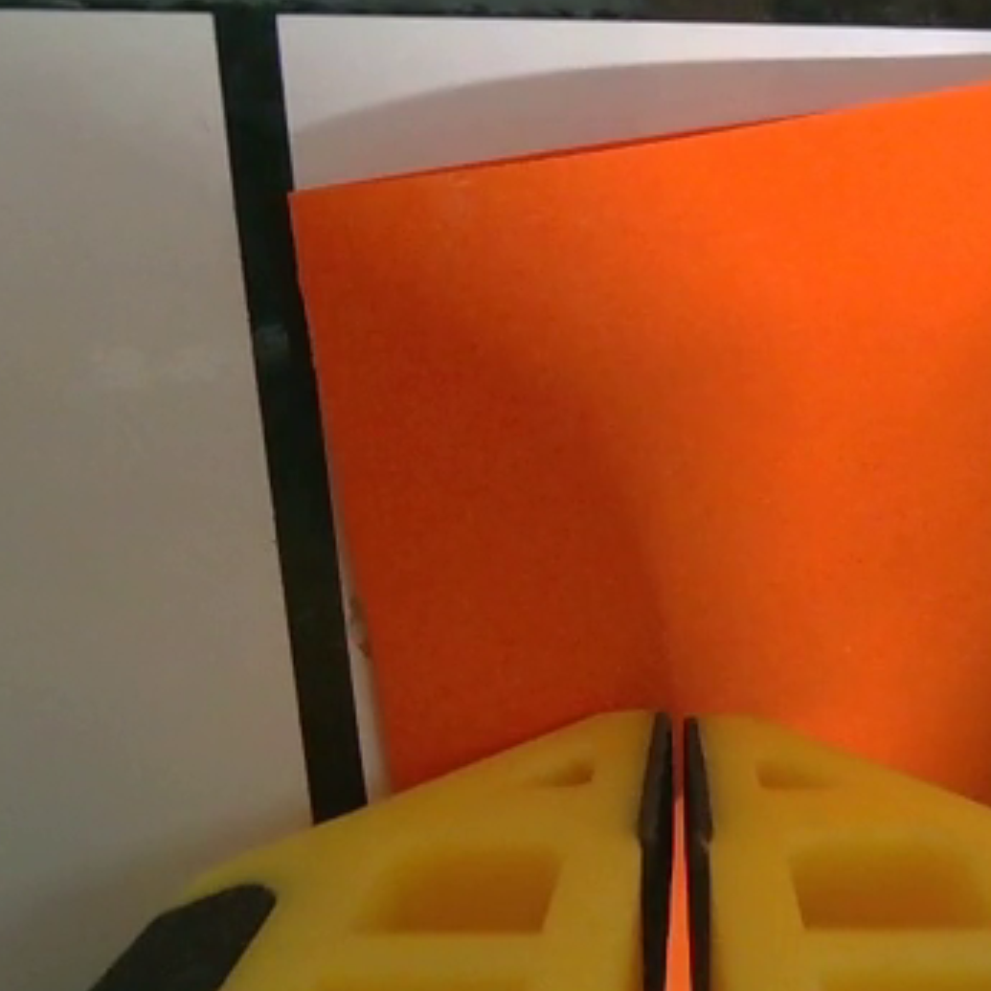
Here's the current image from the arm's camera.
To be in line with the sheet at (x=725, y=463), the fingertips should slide 0.4 cm right.
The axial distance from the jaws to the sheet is 1.5 cm.
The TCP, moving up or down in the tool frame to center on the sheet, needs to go 2.0 cm up.
